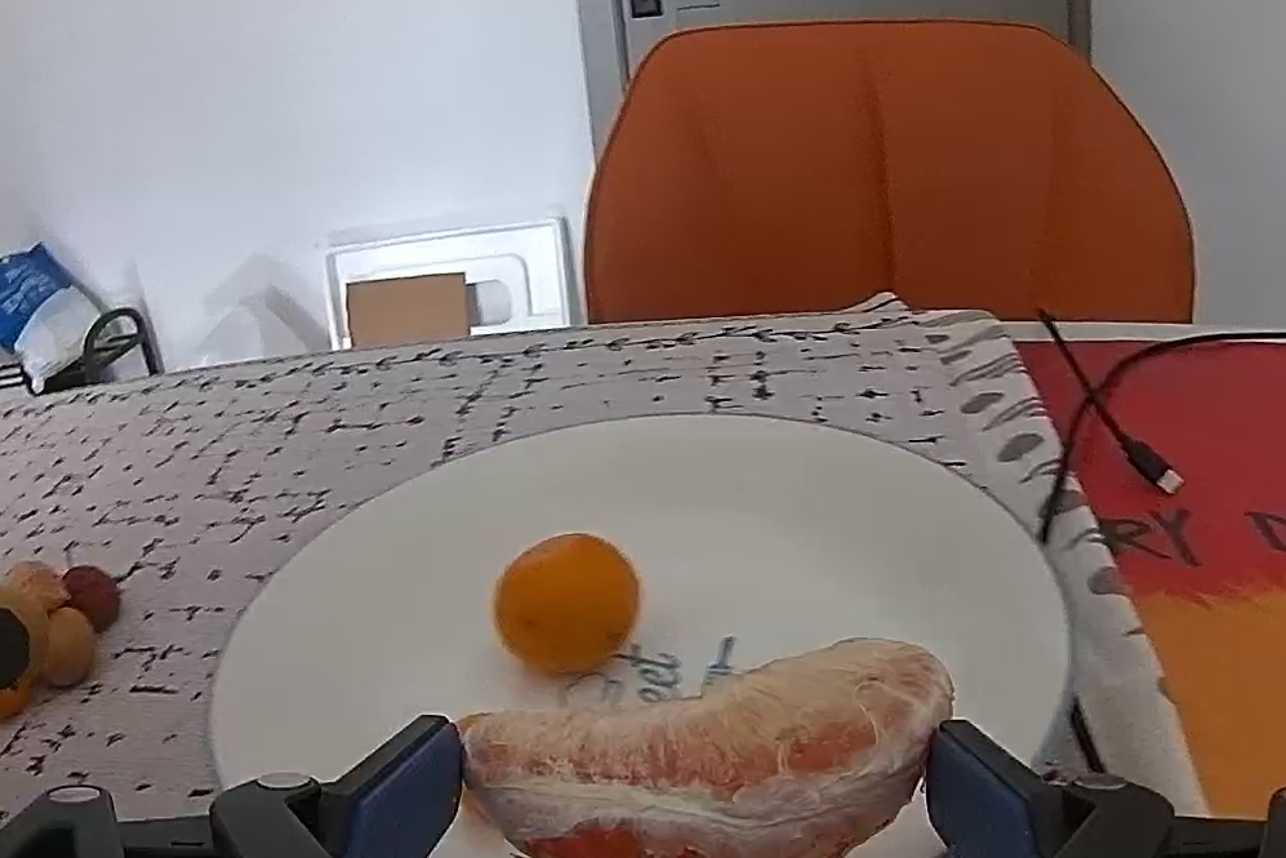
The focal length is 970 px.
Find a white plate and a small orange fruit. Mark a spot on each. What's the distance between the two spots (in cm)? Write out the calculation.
White plate: at (773, 538), depth ≈ 28.5 cm
Small orange fruit: at (565, 608), depth ≈ 24.0 cm
Offset in the image plane ≈ 5.8 cm
Depth offset = 28.5 - 24.0 = 4.5 cm
Total distance = √(offset in the image plane² + depth offset²) = √(5.8² + 4.5²) = 7.3 cm
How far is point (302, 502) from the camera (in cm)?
36.0
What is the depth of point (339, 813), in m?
0.096
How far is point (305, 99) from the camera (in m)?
1.572
